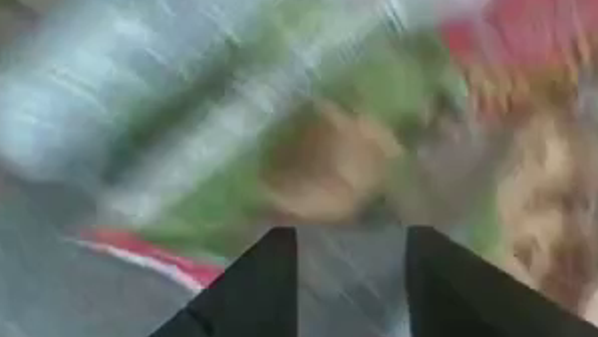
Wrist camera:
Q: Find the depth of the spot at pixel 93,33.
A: 0.143 m
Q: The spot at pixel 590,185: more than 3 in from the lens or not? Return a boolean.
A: True
